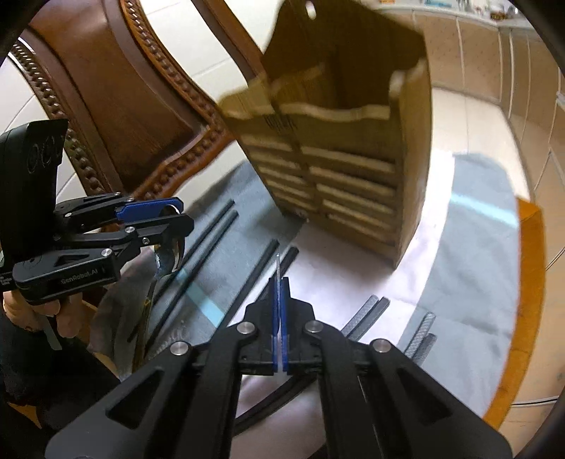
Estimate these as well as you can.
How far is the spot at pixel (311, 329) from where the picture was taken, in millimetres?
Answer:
77 millimetres.
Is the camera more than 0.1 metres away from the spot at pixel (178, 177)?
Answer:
Yes.
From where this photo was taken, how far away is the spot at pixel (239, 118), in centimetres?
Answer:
12.5 centimetres.
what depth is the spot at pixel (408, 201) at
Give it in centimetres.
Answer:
9.9 centimetres.
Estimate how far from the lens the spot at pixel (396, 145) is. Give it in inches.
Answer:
2.9 inches.
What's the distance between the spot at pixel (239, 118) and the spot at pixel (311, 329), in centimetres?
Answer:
12.5 centimetres.
